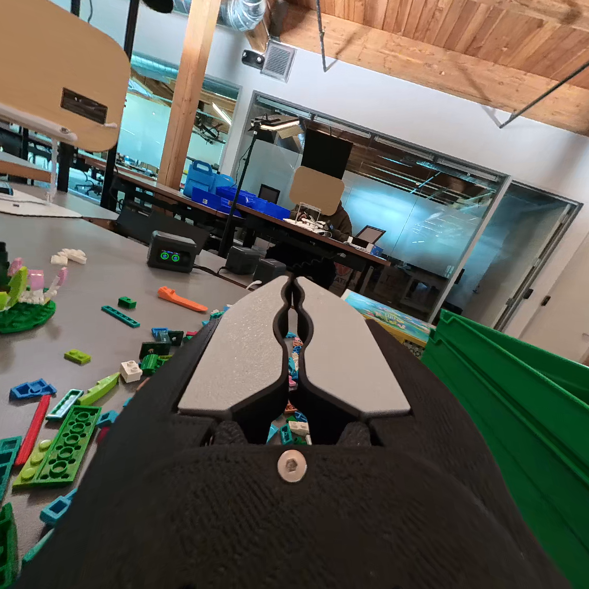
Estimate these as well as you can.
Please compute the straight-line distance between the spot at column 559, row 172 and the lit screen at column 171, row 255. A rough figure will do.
472 centimeters
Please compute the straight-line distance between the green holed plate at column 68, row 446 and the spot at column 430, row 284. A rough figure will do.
428 centimeters
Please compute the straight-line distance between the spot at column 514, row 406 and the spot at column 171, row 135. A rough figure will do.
334 centimeters
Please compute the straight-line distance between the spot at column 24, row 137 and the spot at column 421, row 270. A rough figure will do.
429 centimeters
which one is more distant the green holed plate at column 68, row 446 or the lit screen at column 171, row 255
the lit screen
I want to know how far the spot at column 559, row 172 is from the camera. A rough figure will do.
314 centimeters
